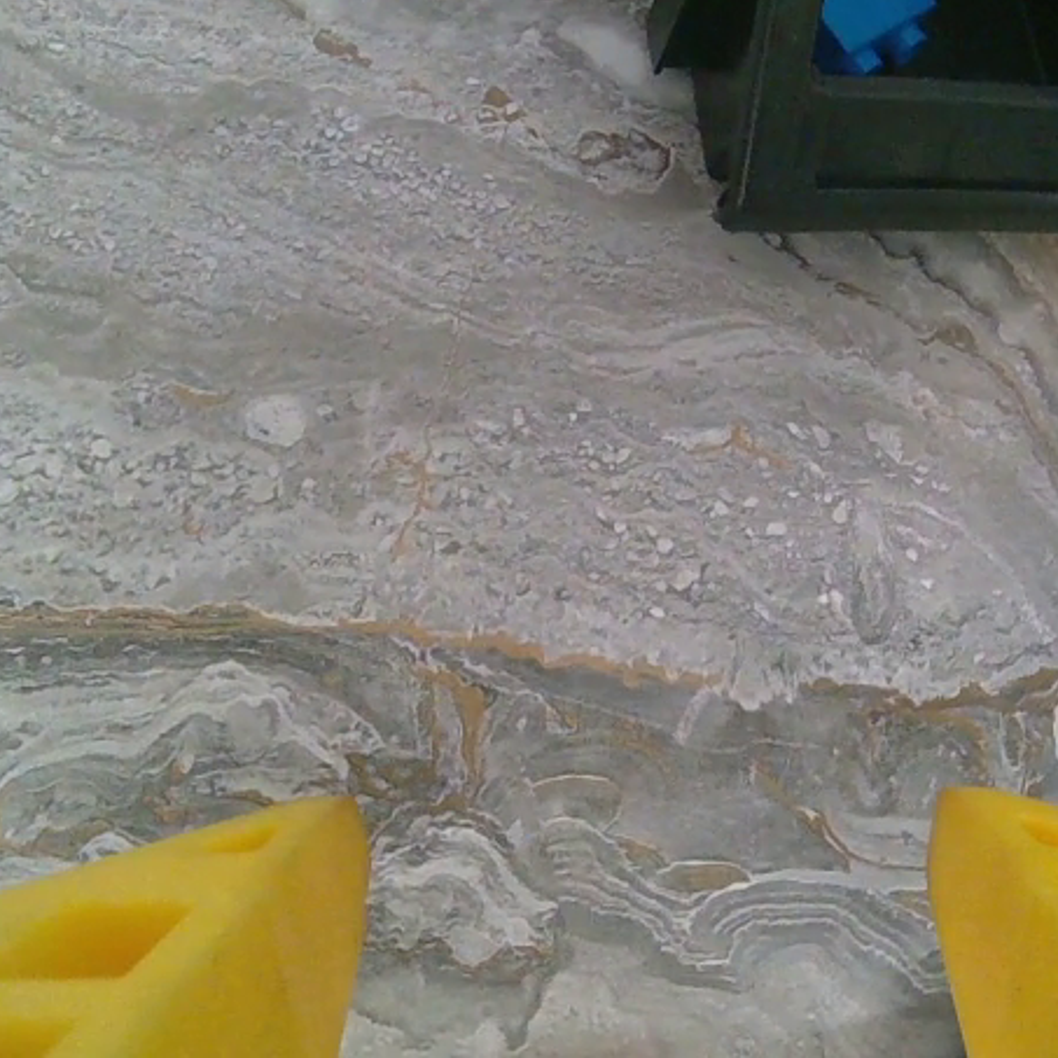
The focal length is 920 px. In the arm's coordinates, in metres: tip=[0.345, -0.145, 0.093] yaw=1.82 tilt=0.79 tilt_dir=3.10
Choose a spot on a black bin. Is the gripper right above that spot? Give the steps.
Black bin: at (1056, 24)
Spot straight below the gripper: (522, 816)
Gap right in the image ~ 0.127 m
Gap up in the image ~ 0.192 m
Image right, in the arm's axes = (cos(yaw), sin(yaw)) = (cos(1.82), sin(1.82)) = (-0.247, 0.969)
Image up, in the arm's axes = (-sin(yaw), cos(yaw)) = (-0.969, -0.247)
Move = gap right * image right + gap up * image up = 0.127 * (-0.247, 0.969) + 0.192 * (-0.969, -0.247) = (-0.217, 0.076) m
Target = tip + move = (0.345, -0.145) + (-0.217, 0.076) = (0.128, -0.069) m
Length of the move = sqrt((-0.217)**2 + 0.076**2) = 0.230 m
Lined up (within 0.02 m)? 0.230 >= 0.02, so no
